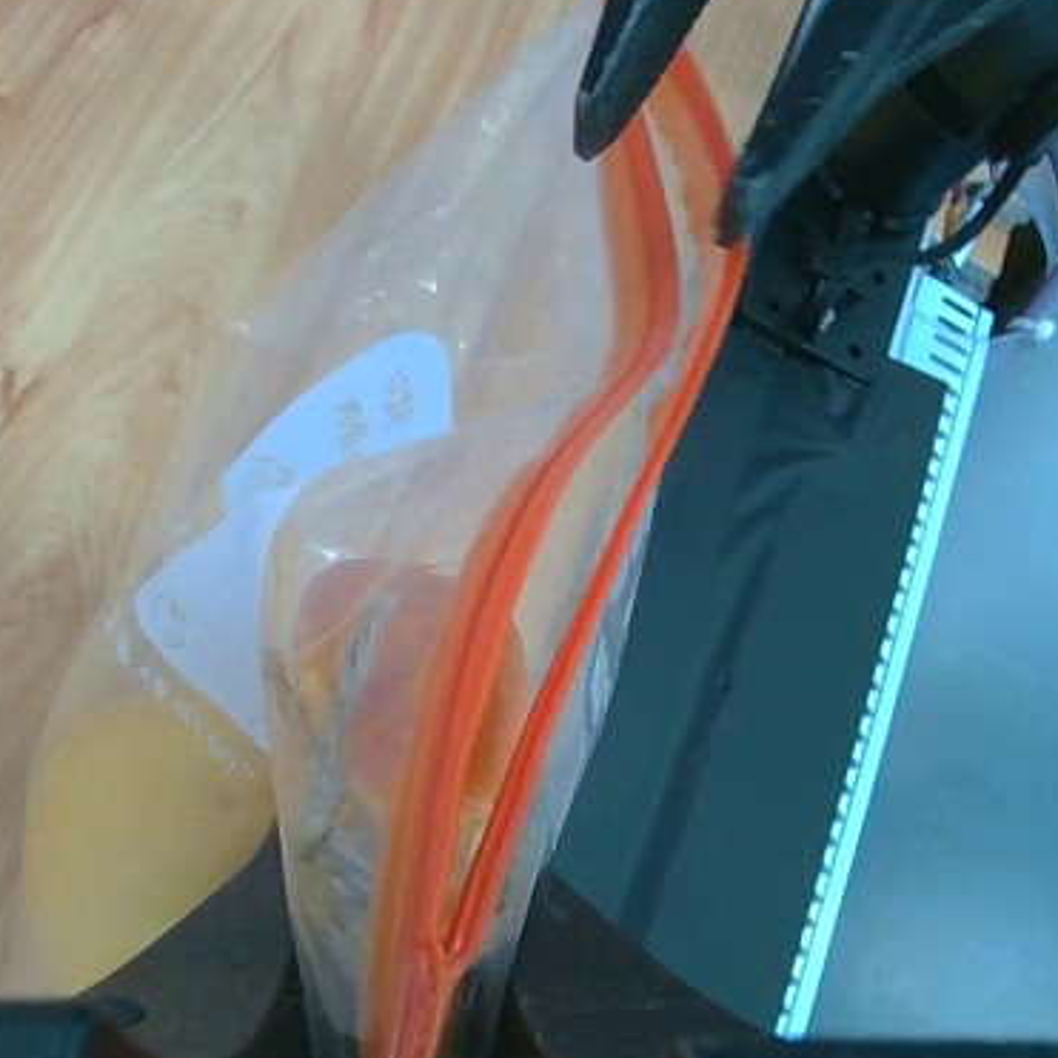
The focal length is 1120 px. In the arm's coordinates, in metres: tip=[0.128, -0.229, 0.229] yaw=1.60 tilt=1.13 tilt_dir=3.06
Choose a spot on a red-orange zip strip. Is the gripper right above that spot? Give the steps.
Red-orange zip strip: pixel (426, 945)
Spot straight below the gripper: (401, 805)
Gap right in the picture: about -0.011 m (measured parallel to the ground, though from here the point appears right of the landing spot)
Gap up in the picture: about -0.018 m
Picture right, in the arm's axes = (cos(yaw), sin(yaw)) = (cos(1.60), sin(1.60)) = (-0.029, 1.000)
Picture up, in the arm's axes = (-sin(yaw), cos(yaw)) = (-1.000, -0.029)
Move = gap right * picture right + gap up * picture up = -0.011 * (-0.029, 1.000) + (-0.018) * (-1.000, -0.029) = (0.018, -0.010) m
Target = tip + move = (0.128, -0.229) + (0.018, -0.010) = (0.146, -0.239) m
Distance to move = sqrt(0.018^2 + (-0.010)^2) = 0.021 m
Lined up (within 0.02 m)? 0.021 >= 0.02, so no
